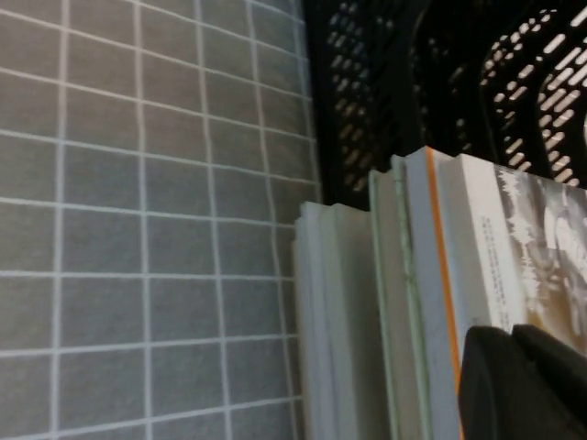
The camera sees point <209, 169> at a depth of 396 mm.
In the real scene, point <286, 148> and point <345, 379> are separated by 201 mm, point to point.
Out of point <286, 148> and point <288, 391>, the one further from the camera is point <286, 148>.
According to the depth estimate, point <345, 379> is 323 mm from the camera.
